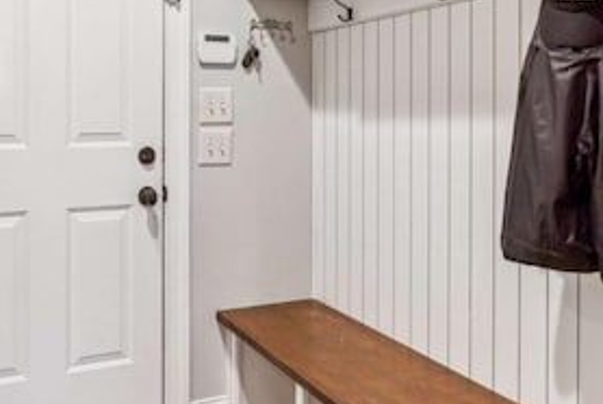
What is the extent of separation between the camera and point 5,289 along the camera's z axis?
190cm

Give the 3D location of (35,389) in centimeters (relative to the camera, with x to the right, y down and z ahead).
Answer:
(-90, 63, 198)

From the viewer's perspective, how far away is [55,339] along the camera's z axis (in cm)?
200

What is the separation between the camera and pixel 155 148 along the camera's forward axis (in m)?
2.12

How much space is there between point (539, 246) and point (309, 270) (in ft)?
3.93

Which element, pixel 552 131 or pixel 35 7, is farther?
pixel 35 7

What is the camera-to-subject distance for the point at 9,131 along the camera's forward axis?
185cm

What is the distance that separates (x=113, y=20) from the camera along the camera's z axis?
1988mm

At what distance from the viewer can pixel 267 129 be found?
2344mm

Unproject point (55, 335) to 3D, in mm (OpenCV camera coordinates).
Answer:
(-838, 450, 1996)

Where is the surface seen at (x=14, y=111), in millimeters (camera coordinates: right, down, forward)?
(-941, -293, 1847)

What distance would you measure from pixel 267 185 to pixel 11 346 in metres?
1.07

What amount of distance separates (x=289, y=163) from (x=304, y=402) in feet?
2.97

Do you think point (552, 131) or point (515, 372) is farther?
point (515, 372)

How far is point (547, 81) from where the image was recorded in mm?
1386

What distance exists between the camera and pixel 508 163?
1618mm

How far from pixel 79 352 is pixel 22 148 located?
73 centimetres

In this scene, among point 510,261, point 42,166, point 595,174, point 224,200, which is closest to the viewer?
point 595,174

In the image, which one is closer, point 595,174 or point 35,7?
point 595,174

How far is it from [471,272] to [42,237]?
1.32 m

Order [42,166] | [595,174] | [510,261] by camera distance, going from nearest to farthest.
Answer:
[595,174], [510,261], [42,166]

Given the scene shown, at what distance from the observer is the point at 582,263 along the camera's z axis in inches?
54.9

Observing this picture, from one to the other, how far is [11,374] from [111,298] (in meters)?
0.40
